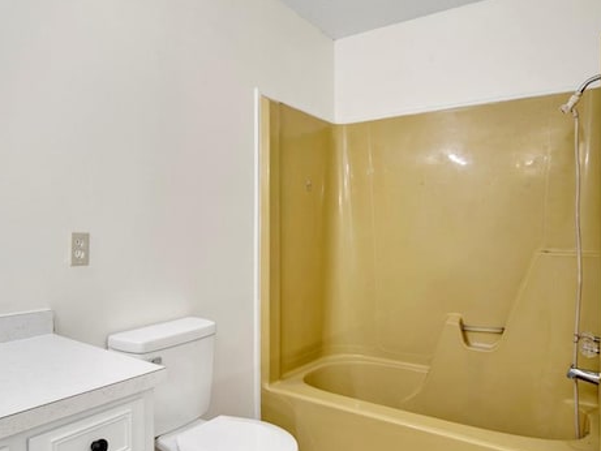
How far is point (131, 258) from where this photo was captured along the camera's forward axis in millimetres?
1720

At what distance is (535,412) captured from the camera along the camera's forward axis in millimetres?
2324

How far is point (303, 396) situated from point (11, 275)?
1.45 m

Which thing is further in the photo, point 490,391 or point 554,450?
point 490,391

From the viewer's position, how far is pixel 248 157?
2.35 m

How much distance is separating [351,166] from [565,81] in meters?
1.20

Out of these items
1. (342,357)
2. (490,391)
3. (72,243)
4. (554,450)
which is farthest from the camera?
(342,357)

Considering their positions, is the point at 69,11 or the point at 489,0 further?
the point at 489,0

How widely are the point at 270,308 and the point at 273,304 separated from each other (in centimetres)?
3

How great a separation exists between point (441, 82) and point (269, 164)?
1.16m

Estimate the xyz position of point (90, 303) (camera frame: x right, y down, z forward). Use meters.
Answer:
(-0.75, 0.28, 1.57)

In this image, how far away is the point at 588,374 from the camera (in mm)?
1918

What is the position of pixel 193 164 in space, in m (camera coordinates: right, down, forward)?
(-0.48, -0.27, 2.00)

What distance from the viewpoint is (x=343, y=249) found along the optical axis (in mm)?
2996

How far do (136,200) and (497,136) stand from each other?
6.45 ft

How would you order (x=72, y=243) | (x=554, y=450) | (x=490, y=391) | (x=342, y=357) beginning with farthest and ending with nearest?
(x=342, y=357), (x=490, y=391), (x=554, y=450), (x=72, y=243)

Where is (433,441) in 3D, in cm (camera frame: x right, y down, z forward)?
(54, 89, 193)

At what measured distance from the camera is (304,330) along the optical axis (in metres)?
2.72

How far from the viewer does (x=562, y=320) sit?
2326 millimetres

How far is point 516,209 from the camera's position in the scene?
257 centimetres

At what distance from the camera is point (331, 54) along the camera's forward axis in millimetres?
3077

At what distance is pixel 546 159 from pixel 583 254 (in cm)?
52

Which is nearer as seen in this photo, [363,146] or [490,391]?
[490,391]
